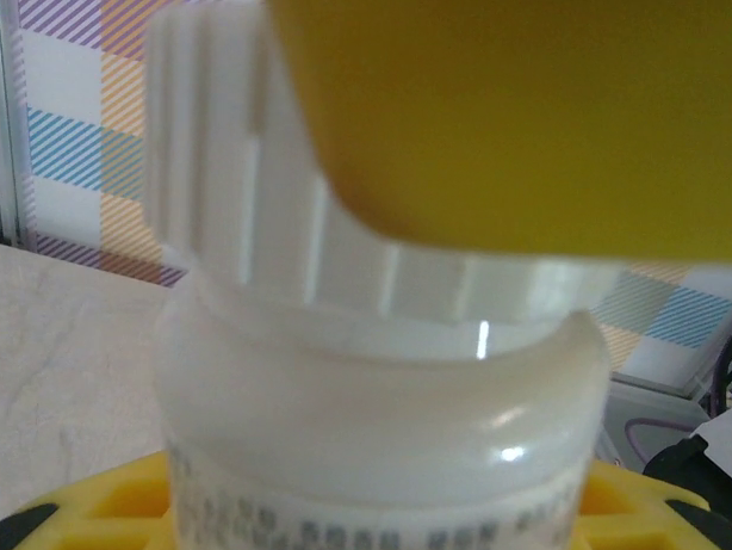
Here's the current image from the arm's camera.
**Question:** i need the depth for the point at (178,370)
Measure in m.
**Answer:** About 0.056 metres

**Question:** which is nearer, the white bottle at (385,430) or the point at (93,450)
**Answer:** The white bottle at (385,430)

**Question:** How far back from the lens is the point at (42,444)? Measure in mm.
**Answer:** About 373 millimetres

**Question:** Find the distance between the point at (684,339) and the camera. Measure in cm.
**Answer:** About 68.3 centimetres

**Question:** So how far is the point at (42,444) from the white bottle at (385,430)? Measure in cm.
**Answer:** About 43.7 centimetres

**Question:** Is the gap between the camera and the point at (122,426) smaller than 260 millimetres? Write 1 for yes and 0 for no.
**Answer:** 0

